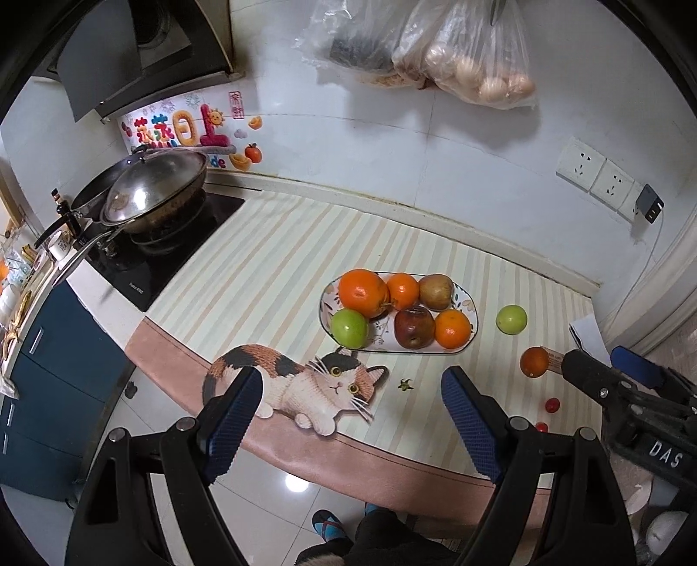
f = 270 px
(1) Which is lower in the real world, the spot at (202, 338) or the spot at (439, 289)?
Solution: The spot at (202, 338) is lower.
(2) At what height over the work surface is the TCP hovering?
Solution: The tips are 27.4 centimetres up.
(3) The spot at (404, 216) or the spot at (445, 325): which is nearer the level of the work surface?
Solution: The spot at (404, 216) is lower.
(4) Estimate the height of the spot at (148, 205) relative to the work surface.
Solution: Its height is 15.6 centimetres.
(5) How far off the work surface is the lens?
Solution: The camera is at 40.0 centimetres.
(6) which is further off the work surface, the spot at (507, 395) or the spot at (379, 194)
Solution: The spot at (379, 194) is higher.
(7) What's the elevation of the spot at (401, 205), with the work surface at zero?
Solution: It's 4.3 centimetres up.
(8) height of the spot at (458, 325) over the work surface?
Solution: Its height is 5.9 centimetres.
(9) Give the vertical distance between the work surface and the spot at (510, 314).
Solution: Its height is 4.4 centimetres.
